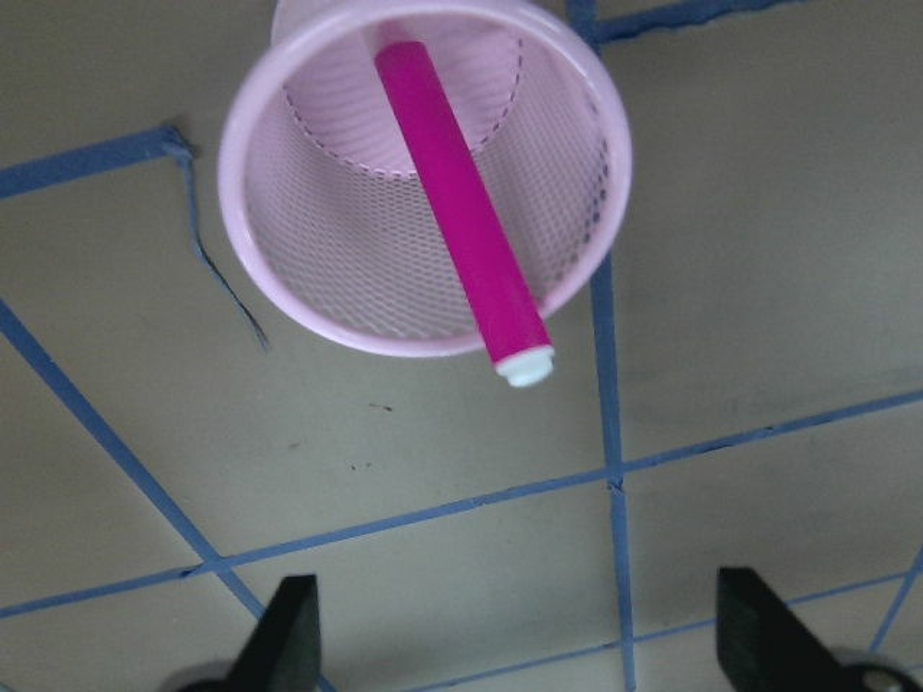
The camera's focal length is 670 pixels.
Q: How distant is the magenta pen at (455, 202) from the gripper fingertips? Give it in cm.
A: about 9.3 centimeters
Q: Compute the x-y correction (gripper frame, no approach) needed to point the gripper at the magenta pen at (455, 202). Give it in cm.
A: 1.4 centimeters left; 9.1 centimeters up
